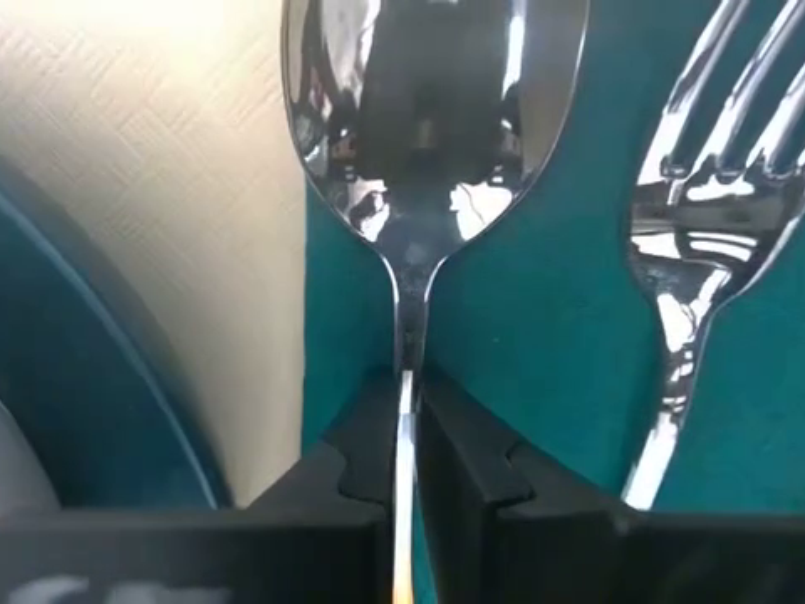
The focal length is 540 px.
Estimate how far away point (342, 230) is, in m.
0.096
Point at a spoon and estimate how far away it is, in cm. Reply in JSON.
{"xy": [430, 81], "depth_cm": 8.4}
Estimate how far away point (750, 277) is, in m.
0.087
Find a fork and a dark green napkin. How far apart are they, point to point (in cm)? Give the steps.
Fork: pixel (716, 210), depth ≈ 8.4 cm
Dark green napkin: pixel (545, 328), depth ≈ 9.7 cm
Gap in the image plane ≈ 3.0 cm
Depth gap = 9.7 - 8.4 = 1.3 cm
Straight-line distance = sqrt(gap in the image plane^2 + depth gap^2) = sqrt(3.0^2 + 1.3^2) = 3.3 cm
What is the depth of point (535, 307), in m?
0.096
